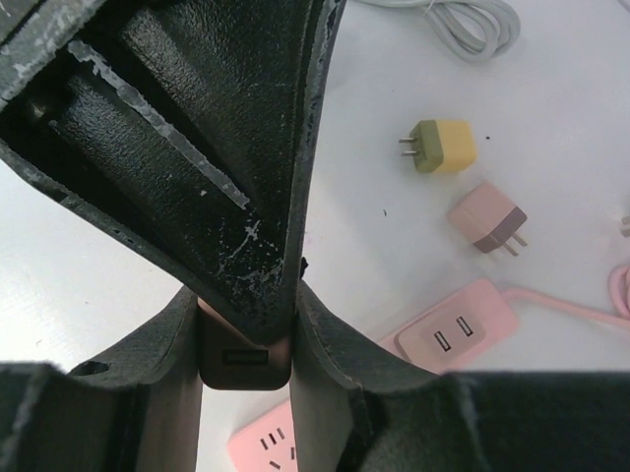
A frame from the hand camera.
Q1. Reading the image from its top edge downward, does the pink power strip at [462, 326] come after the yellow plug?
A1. yes

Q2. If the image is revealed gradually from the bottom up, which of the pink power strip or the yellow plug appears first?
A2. the pink power strip

